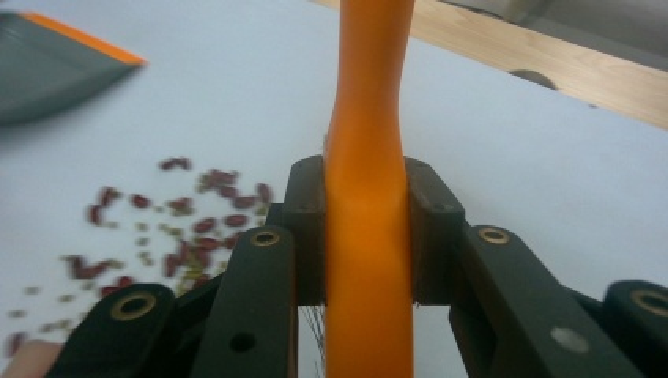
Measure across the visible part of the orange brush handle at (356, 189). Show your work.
Real size ~ 2.0 cm
Endpoints: (326, 189), (407, 189)
Size in the image = 407 - 326 = 81 px
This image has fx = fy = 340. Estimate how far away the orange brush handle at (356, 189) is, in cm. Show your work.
Distance from the camera = focal length * real size / size in the image = 340 * 2.0 / 81 = 8.4 cm
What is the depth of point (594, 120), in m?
0.267
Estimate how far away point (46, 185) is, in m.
0.258
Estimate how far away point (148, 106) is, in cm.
29.7
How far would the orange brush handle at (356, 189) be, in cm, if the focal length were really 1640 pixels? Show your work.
Distance from the camera = focal length * real size / size in the image = 1640 * 2.0 / 81 = 40.5 cm
